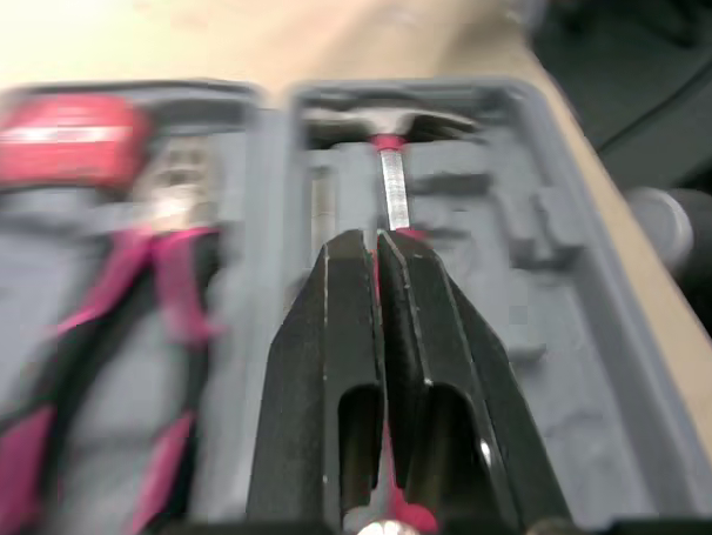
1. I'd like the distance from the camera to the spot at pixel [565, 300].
It's about 6.7 inches away.
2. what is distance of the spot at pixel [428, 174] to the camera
It's 8.0 inches away.
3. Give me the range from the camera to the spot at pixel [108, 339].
Roughly 6.6 inches from the viewpoint.
